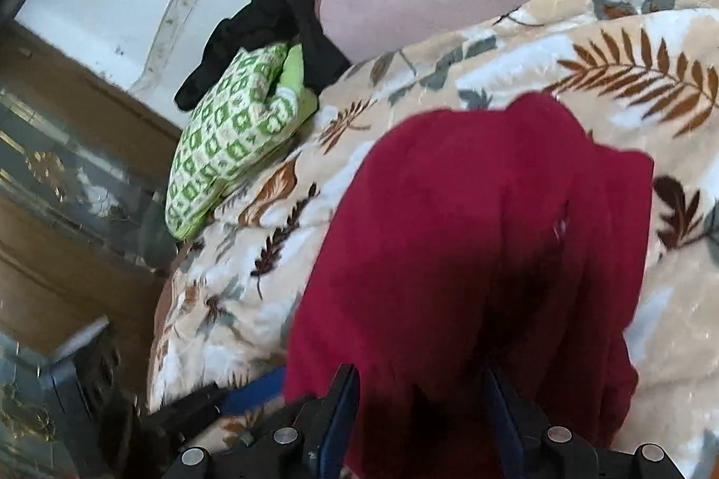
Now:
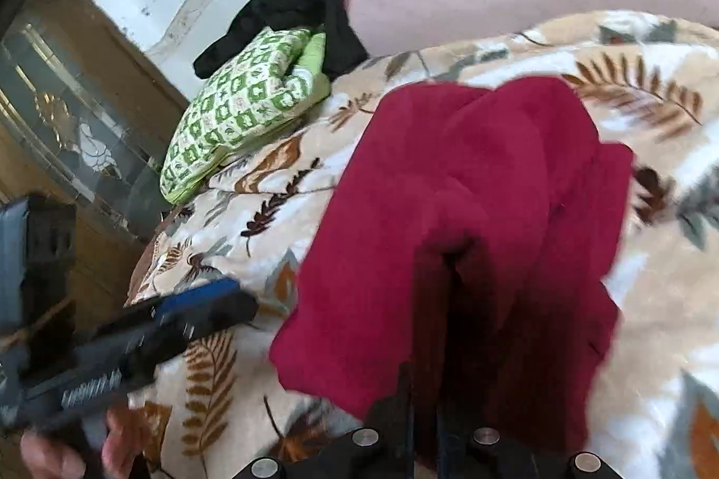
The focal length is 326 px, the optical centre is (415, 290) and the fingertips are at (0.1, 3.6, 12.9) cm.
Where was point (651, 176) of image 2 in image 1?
[673, 189]
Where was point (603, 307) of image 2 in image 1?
[621, 374]
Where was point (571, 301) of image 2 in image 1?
[589, 359]
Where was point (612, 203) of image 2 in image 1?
[631, 229]
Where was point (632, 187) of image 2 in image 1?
[654, 206]
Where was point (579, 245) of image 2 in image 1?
[593, 292]
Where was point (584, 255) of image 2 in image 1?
[600, 304]
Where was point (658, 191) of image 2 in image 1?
[683, 207]
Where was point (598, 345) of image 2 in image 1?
[616, 414]
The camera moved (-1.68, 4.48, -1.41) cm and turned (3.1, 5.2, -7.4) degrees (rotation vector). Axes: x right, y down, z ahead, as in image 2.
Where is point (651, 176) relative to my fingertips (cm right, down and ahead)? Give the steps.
Match in image 1: (673, 189)
Lens distortion: too large to triangulate
Depth by eye ≈ 16.6 cm
Right of the camera ≈ 15.7 cm
Down from the camera ≈ -7.6 cm
From the fingertips = (right, down, depth) − fingertips = (15.7, -7.6, 16.6) − (0.1, 3.6, 12.9) = (15.6, -11.2, 3.7) cm
Between the fingers? no
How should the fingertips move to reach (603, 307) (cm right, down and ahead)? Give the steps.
Match in image 1: (621, 374)
Lens distortion: too large to triangulate
Depth by eye ≈ 14.1 cm
Right of the camera ≈ 9.2 cm
Down from the camera ≈ 0.8 cm
From the fingertips = (right, down, depth) − fingertips = (9.2, 0.8, 14.1) − (0.1, 3.6, 12.9) = (9.1, -2.8, 1.2) cm
Between the fingers? no
